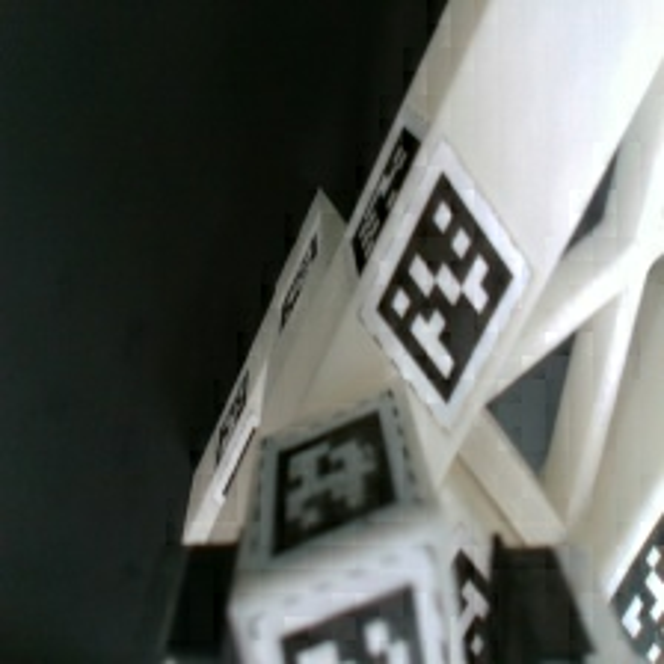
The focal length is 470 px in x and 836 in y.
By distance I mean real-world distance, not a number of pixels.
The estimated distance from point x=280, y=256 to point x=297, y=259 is 0.017 meters.
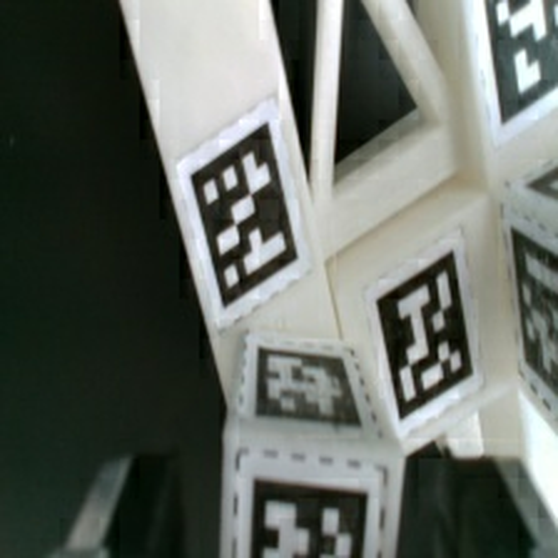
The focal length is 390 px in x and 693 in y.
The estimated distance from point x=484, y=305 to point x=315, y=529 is 0.054 meters.
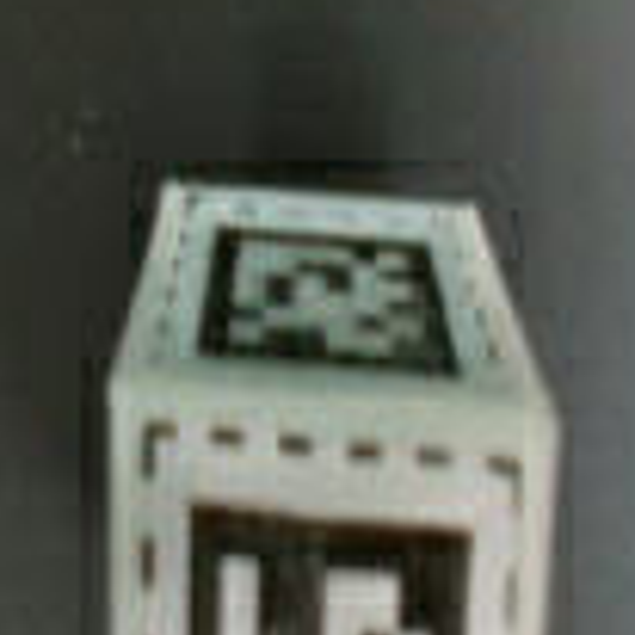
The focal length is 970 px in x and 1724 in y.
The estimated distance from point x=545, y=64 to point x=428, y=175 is 0.013 meters.
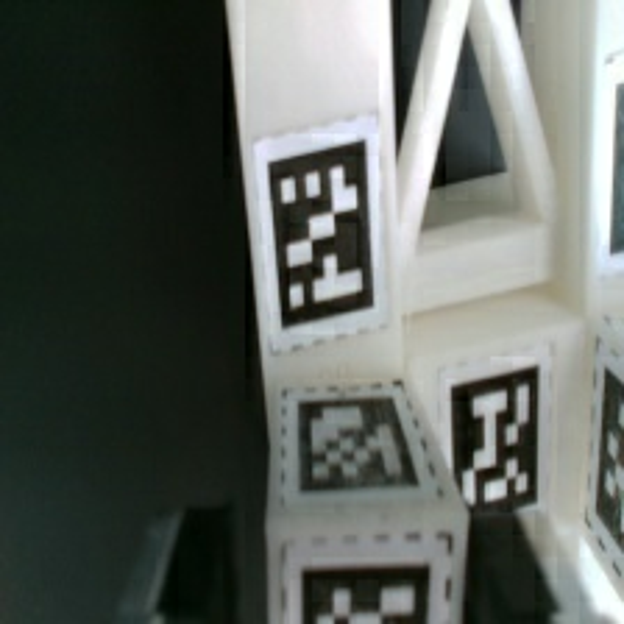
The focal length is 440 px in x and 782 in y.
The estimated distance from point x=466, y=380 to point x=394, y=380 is 0.015 meters.
